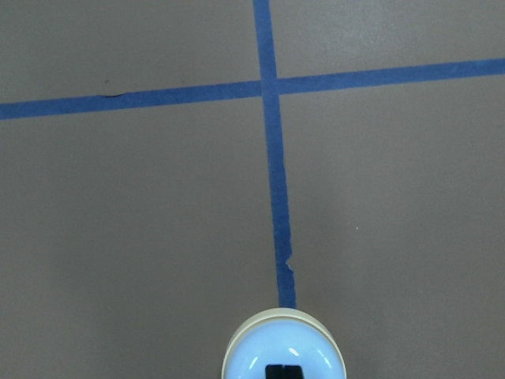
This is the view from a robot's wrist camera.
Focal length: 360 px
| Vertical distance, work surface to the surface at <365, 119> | 0.0 inches |
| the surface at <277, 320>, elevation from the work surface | 0.7 inches |
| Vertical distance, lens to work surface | 8.2 inches |
